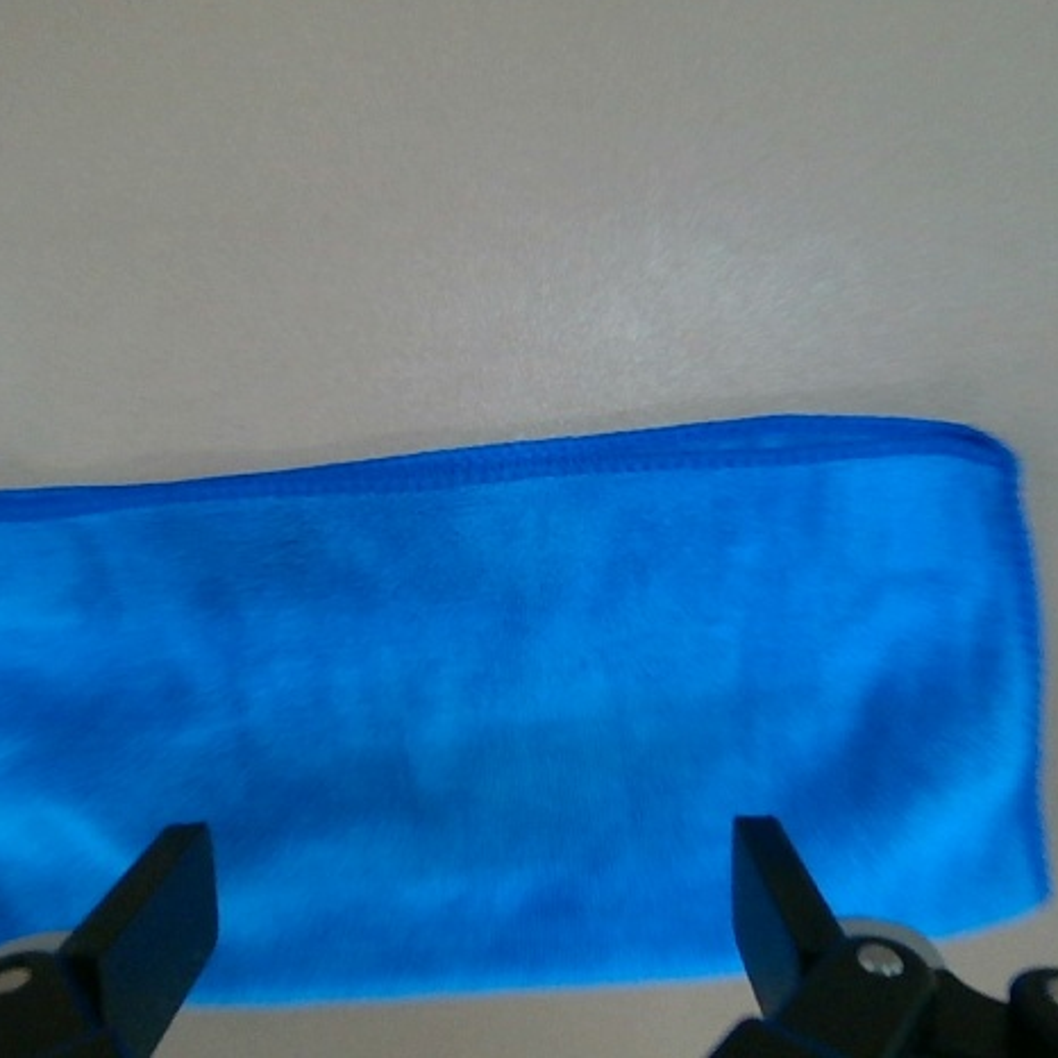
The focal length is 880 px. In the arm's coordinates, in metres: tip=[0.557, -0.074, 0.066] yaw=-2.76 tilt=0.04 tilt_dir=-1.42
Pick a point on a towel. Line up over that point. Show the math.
Towel: pixel (468, 695)
Where the gripper would land: (487, 721)
Error right in the image ≈ -0.005 m
Error up in the image ≈ 0.007 m
Image right, in the arm's axes = (cos(yaw), sin(yaw)) = (cos(-2.76), sin(-2.76)) = (-0.928, -0.372)
Image up, in the arm's axes = (-sin(yaw), cos(yaw)) = (0.372, -0.928)
Move = error right × image right + error up × image up = -0.005 × (-0.928, -0.372) + 0.007 × (0.372, -0.928) = (0.007, -0.005) m
New position = tip + move = (0.557, -0.074) + (0.007, -0.005) = (0.564, -0.079) m
Length of the move = √(0.007² + (-0.005)²) = 0.009 m
Already lined up (within 0.02 m)? 0.009 < 0.02, so yes
